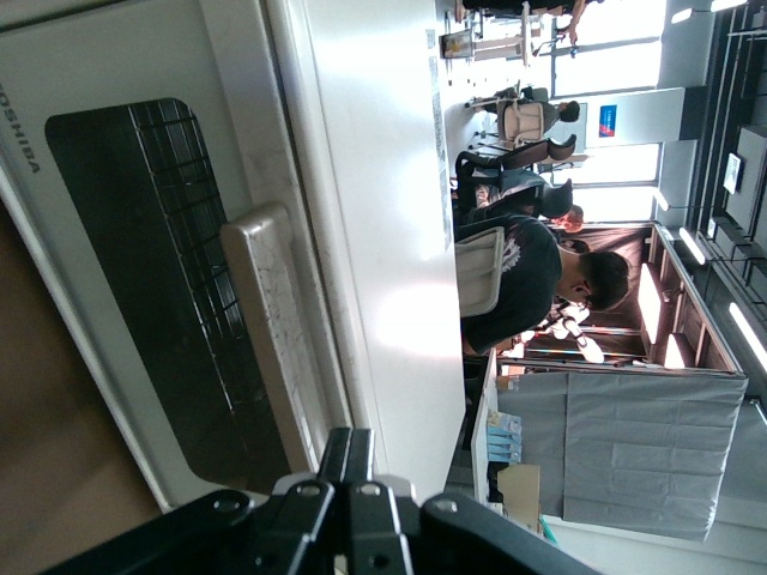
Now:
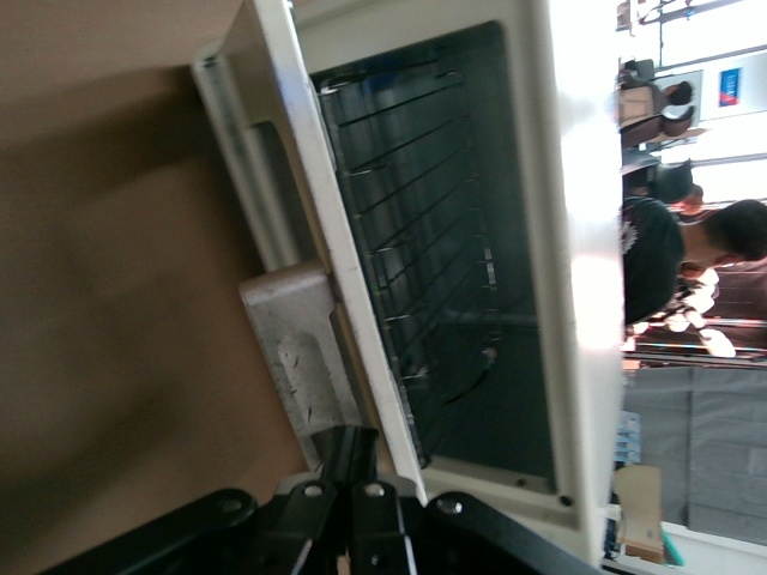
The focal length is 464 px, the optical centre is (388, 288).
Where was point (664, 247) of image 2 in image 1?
[545, 265]
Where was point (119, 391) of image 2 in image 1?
out of view
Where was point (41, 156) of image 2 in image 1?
out of view
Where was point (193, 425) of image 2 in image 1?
out of view
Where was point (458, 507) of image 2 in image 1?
on the gripper
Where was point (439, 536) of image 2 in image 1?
on the gripper
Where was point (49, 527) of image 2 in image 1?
out of view
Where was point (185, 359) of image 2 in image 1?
out of view
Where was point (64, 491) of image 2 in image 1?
out of view
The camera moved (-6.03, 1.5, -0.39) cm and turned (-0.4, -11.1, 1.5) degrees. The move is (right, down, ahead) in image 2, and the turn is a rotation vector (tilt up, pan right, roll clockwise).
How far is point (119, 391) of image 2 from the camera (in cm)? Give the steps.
Match in image 1: out of view, so can't triangulate
Estimated depth ≈ 23.6 cm
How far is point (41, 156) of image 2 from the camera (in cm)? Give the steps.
Match in image 1: out of view, so can't triangulate
Estimated depth ≈ 20.7 cm
